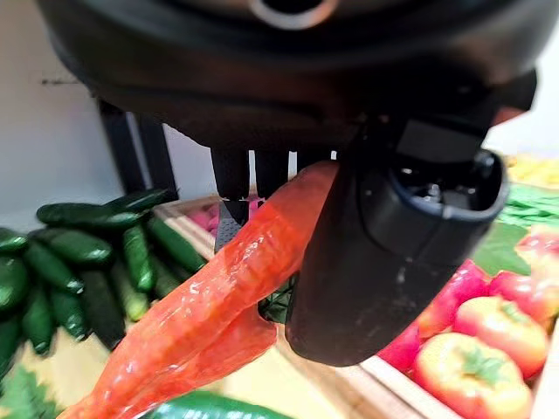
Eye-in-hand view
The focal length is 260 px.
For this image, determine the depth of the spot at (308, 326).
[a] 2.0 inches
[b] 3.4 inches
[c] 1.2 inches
b
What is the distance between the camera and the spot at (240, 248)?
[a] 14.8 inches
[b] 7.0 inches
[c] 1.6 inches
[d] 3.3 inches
d
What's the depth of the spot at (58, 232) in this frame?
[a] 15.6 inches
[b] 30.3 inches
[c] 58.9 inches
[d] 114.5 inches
a
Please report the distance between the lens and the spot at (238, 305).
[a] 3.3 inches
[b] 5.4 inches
a
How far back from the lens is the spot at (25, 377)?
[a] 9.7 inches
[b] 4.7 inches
a
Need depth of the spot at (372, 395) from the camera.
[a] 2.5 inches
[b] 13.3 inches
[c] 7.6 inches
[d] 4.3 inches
c
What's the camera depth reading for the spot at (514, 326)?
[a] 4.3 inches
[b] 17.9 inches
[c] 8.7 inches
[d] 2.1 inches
c
